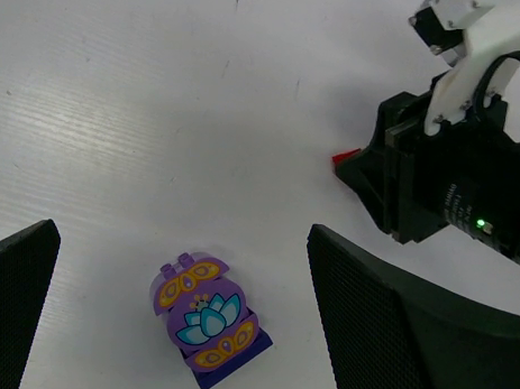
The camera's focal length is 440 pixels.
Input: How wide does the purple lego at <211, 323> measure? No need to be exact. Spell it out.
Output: Six centimetres.
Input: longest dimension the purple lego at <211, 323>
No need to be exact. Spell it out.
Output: Nine centimetres.
